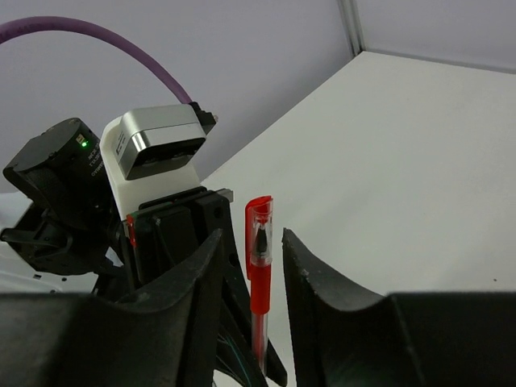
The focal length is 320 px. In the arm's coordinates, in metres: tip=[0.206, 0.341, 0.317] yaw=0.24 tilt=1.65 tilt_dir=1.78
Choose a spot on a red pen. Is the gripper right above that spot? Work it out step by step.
Red pen: pixel (259, 209)
Where the gripper would land: (253, 239)
Offset right in the picture: about 0.009 m
Offset up in the picture: about 0.005 m
Picture right, in the arm's axes = (cos(yaw), sin(yaw)) = (cos(0.24), sin(0.24)) = (0.971, 0.238)
Picture up, in the arm's axes = (-sin(yaw), cos(yaw)) = (-0.238, 0.971)
Move = offset right * picture right + offset up * picture up = 0.009 * (0.971, 0.238) + 0.005 * (-0.238, 0.971) = (0.008, 0.007) m
Target = tip + move = (0.206, 0.341) + (0.008, 0.007) = (0.214, 0.348) m
Distance to move = sqrt(0.008^2 + 0.007^2) = 0.011 m
Lined up (within 0.02 m)? 0.011 < 0.02, so yes
